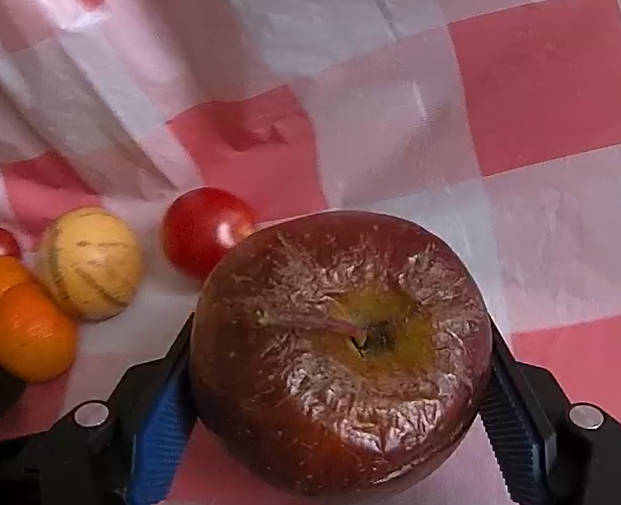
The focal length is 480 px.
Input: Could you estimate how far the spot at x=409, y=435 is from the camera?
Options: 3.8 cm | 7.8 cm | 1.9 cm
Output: 7.8 cm
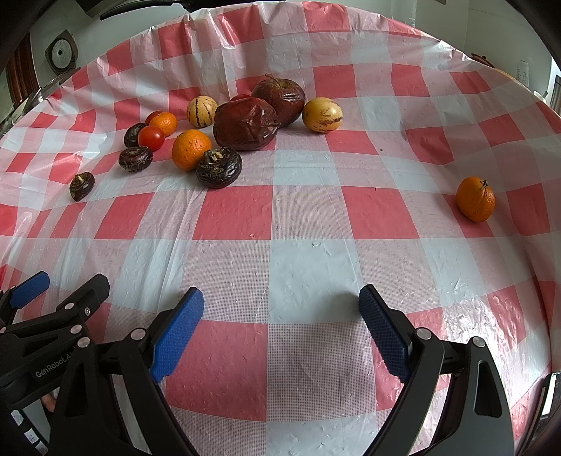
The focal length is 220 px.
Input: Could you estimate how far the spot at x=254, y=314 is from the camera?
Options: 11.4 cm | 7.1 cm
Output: 11.4 cm
